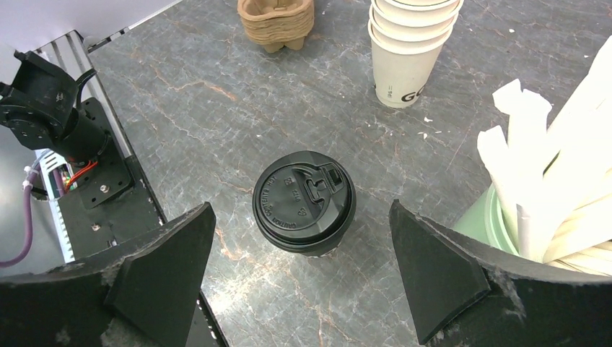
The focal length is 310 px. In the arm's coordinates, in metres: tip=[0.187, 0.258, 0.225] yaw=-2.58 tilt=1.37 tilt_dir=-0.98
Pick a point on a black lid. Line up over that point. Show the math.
Black lid: pixel (304, 189)
Spot straight below the gripper: (330, 280)
Gap right in the image ≈ -0.013 m
Gap up in the image ≈ 0.057 m
Image right, in the arm's axes = (cos(yaw), sin(yaw)) = (cos(-2.58), sin(-2.58)) = (-0.846, -0.533)
Image up, in the arm's axes = (-sin(yaw), cos(yaw)) = (0.533, -0.846)
Move = gap right * image right + gap up * image up = -0.013 * (-0.846, -0.533) + 0.057 * (0.533, -0.846) = (0.041, -0.041) m
Goal = tip + move = (0.187, 0.258) + (0.041, -0.041) = (0.228, 0.217) m
Distance to move = sqrt(0.041^2 + (-0.041)^2) = 0.058 m
Lined up before the move (within 0.02 m)? 0.058 >= 0.02, so no
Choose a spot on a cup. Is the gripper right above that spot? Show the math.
Cup: pixel (423, 14)
Spot straight below the gripper: (330, 280)
Gap right in the image ≈ 0.103 m
Gap up in the image ≈ 0.205 m
Image right, in the arm's axes = (cos(yaw), sin(yaw)) = (cos(-2.58), sin(-2.58)) = (-0.846, -0.533)
Image up, in the arm's axes = (-sin(yaw), cos(yaw)) = (0.533, -0.846)
Move = gap right * image right + gap up * image up = 0.103 * (-0.846, -0.533) + 0.205 * (0.533, -0.846) = (0.022, -0.228) m
Goal = tip + move = (0.187, 0.258) + (0.022, -0.228) = (0.209, 0.030) m
Distance to move = sqrt(0.022^2 + (-0.228)^2) = 0.229 m
Lined up (within 0.02 m)? 0.229 >= 0.02, so no
